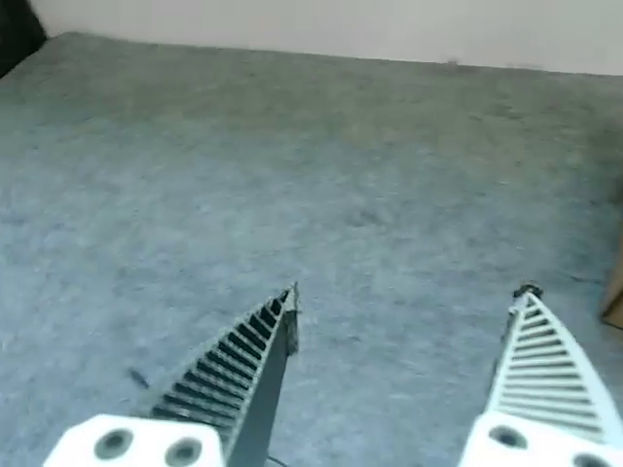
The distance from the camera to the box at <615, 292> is 23.1 cm.
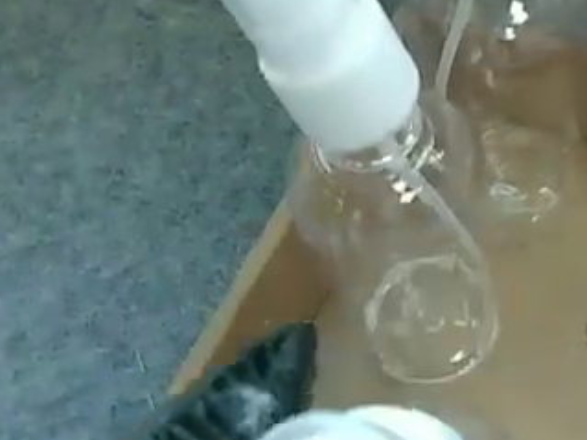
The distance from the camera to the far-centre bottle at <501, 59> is 17.6 cm.
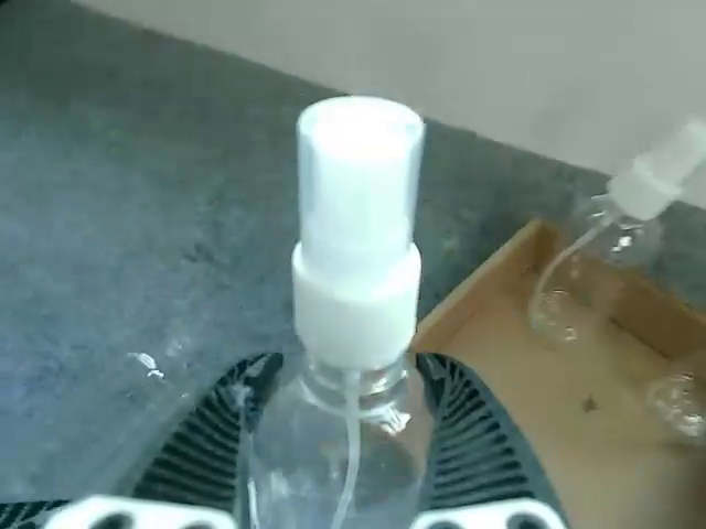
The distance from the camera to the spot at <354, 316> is 8.5 cm.
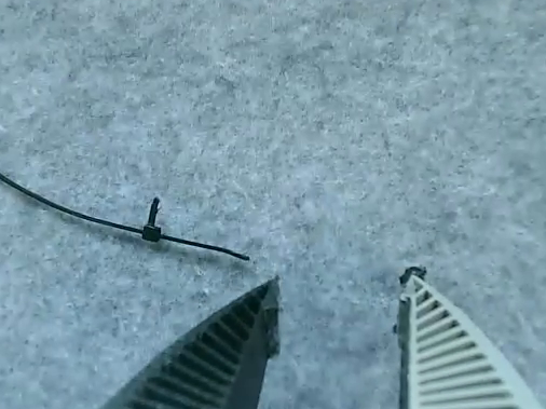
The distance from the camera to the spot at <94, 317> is 15.8 cm.
